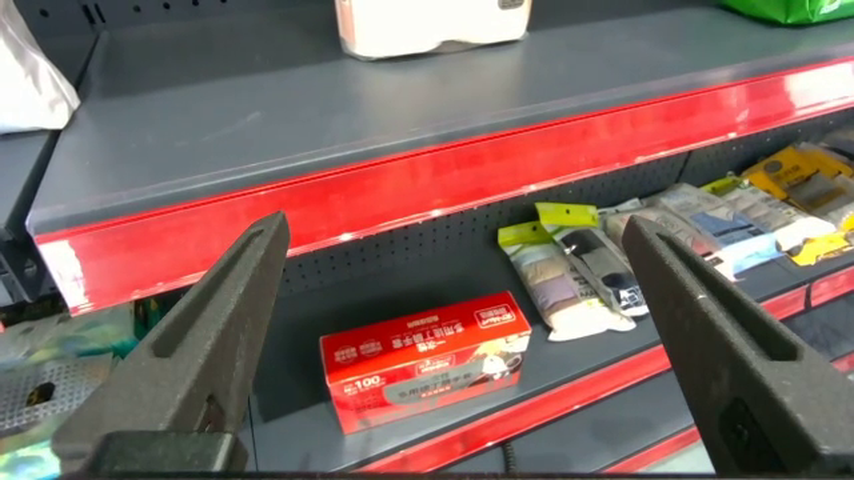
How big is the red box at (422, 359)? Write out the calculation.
Physical span ≈ 24.3 cm
Opposite edges: (328, 387), (530, 329)
Span in pixels = √((530 − 328)² + (387 − 329)²) = 210 px
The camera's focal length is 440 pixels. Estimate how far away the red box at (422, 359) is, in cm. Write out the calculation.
Distance = focal length × physical span / span in pixels = 440 × 24.3 / 210 = 50.9 cm
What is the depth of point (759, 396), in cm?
7.5
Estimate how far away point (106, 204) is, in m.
0.21
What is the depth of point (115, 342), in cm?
44.6
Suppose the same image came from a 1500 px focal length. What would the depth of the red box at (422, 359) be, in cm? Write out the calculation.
Distance = focal length × physical span / span in pixels = 1500 × 24.3 / 210 = 173.6 cm
